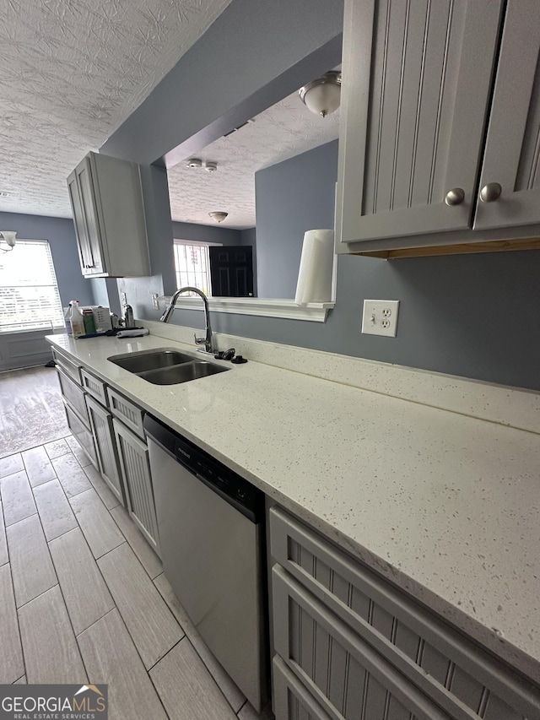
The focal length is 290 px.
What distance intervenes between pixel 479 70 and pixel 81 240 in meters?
2.97

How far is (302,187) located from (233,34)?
1.70 m

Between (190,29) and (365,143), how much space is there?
1388 millimetres

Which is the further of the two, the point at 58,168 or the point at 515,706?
the point at 58,168

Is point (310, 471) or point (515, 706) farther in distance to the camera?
point (310, 471)

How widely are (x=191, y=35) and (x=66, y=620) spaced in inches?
108

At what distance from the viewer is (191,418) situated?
943 mm

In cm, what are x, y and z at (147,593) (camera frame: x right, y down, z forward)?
(-56, 108, 132)

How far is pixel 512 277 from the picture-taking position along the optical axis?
78 cm

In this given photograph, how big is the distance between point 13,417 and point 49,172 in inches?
106

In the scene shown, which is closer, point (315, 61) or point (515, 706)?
point (515, 706)

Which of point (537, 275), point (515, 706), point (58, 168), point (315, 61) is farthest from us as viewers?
point (58, 168)

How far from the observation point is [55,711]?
957 millimetres

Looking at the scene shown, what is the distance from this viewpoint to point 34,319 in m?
5.22

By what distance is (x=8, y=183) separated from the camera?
3391 millimetres

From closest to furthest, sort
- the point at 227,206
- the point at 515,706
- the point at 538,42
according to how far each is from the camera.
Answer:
the point at 515,706, the point at 538,42, the point at 227,206

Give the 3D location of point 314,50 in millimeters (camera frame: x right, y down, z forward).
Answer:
(157, -1097, 1013)

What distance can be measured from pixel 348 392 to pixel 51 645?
1537 millimetres

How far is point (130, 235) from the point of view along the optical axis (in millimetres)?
2303

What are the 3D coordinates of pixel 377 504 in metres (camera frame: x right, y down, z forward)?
(0.21, 0.28, 0.56)

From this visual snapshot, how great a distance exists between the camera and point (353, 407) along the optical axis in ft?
3.23

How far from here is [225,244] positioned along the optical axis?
21.7 ft

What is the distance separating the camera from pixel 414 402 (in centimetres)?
101
